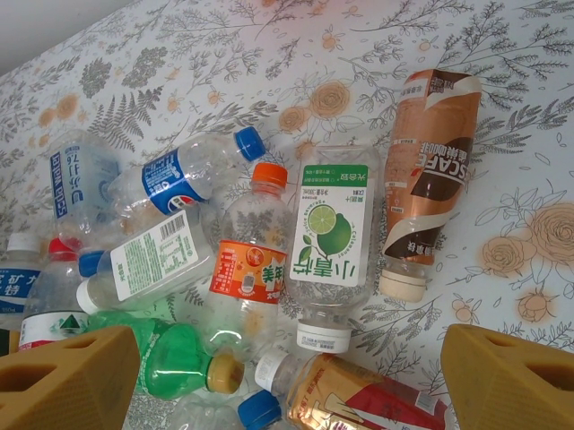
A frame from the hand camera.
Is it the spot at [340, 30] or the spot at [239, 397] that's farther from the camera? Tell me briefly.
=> The farther one is the spot at [340, 30].
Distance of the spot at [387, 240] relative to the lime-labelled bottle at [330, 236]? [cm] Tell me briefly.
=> Approximately 4.2 cm.
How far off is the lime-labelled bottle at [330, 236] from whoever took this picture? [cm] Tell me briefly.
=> Roughly 26.7 cm.
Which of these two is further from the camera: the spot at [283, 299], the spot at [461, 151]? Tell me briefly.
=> It's the spot at [283, 299].
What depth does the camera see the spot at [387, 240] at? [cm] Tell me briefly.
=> I'd estimate 26.1 cm.
